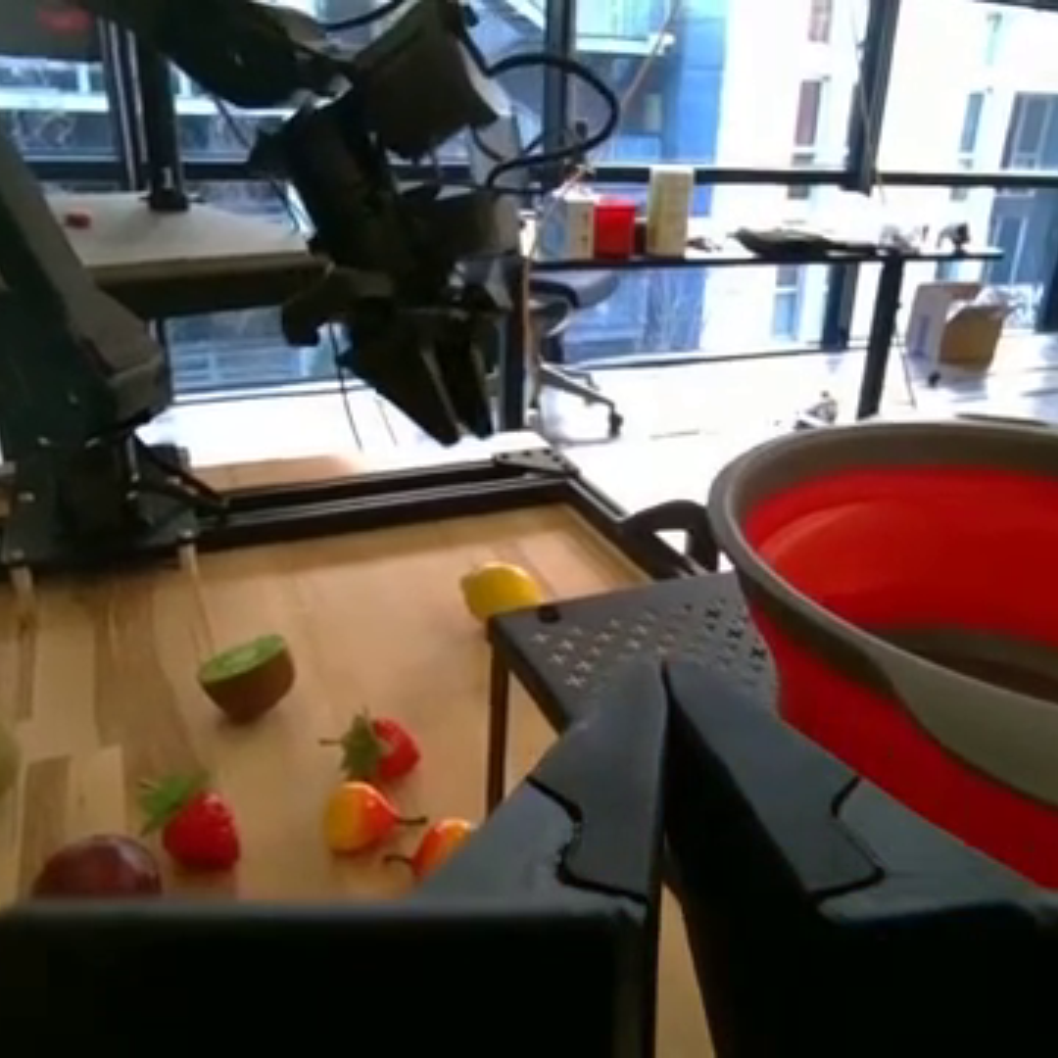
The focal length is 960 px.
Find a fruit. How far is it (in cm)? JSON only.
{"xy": [189, 812], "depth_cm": 42.3}
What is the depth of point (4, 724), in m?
0.47
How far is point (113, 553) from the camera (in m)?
0.67
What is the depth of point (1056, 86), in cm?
447.9
